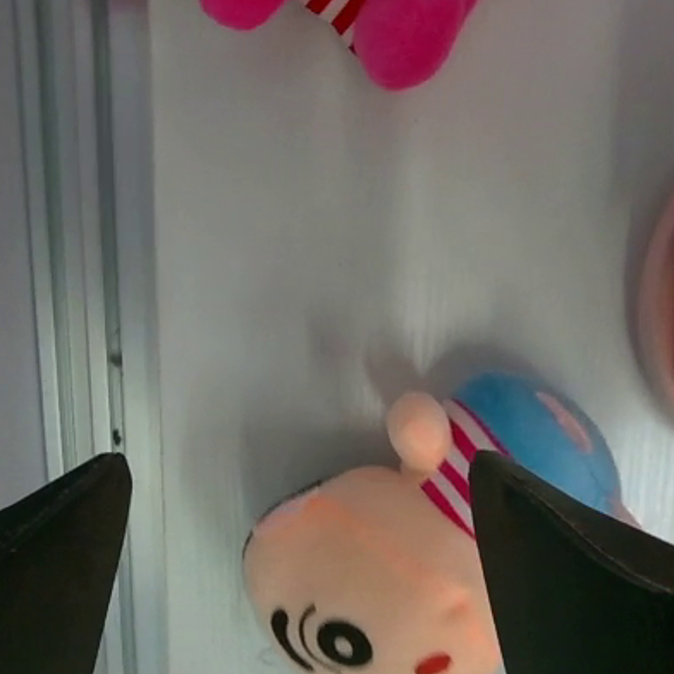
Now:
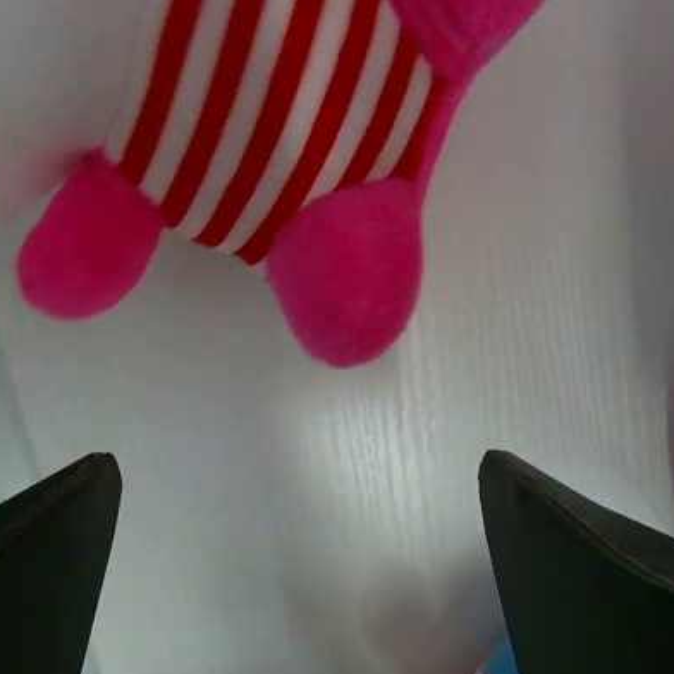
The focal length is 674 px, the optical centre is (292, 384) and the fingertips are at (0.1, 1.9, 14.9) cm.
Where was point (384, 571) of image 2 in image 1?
[388, 320]
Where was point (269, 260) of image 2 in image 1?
[355, 20]
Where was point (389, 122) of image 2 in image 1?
out of view
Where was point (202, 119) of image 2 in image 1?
out of view
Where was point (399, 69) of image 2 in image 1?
out of view
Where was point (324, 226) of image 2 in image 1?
out of view
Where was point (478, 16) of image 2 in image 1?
out of view
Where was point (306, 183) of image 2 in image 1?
out of view
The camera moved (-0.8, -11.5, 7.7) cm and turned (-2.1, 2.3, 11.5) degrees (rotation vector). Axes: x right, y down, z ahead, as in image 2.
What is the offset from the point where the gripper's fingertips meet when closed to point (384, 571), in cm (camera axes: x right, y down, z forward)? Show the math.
Match in image 1: (388, 320)
Lens distortion: small
Corrected for the turn = (388, 320) rotated by (2.1, -2.3, -11.5) degrees = (344, 280)
Disparity in y = 280 - 571 = -291 px
Pixels from centre = 280 - 384 = -104 px
Depth = (focal length * move down - pixels from centre * move ahead) / disparity = (674 * (-11.5) - (-104) * 7.7) / (-291) = (-7751 - (-800.8)) / (-291) = -6950.2 / (-291) = 23.9 cm
Right of the camera = (x - centre x) * depth / focal length = (384 - 292) * 23.9 / 674 = 3.3 cm
Down from the camera = (y - centre y) * depth / focal length = (571 - 384) * 23.9 / 674 = 6.6 cm
Offset = (right, down, depth) - fingertips = (3.3, 6.6, 23.9) - (0.1, 1.9, 14.9) = (3.2, 4.7, 9.0) cm
If I closed now, would that point be between the fingertips? no
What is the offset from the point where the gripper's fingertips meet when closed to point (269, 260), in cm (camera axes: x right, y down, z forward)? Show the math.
Match in image 1: (355, 20)
Lens distortion: small
Corrected for the turn = (355, 20) rotated by (2.1, -2.3, -11.5) degrees = (251, -15)
Disparity in y = -15 - 260 = -275 px
Pixels from centre = -15 - 384 = -399 px
Depth = (focal length * move down - pixels from centre * move ahead) / disparity = (674 * (-11.5) - (-399) * 7.7) / (-275) = (-7751 - (-3072.3)) / (-275) = -4678.7 / (-275) = 17.0 cm
Right of the camera = (x - centre x) * depth / focal length = (269 - 292) * 17.0 / 674 = -0.6 cm
Down from the camera = (y - centre y) * depth / focal length = (260 - 384) * 17.0 / 674 = -3.1 cm
Offset = (right, down, depth) - fingertips = (-0.6, -3.1, 17.0) - (0.1, 1.9, 14.9) = (-0.7, -5.0, 2.1) cm
If I closed now, would that point be between the fingertips? no
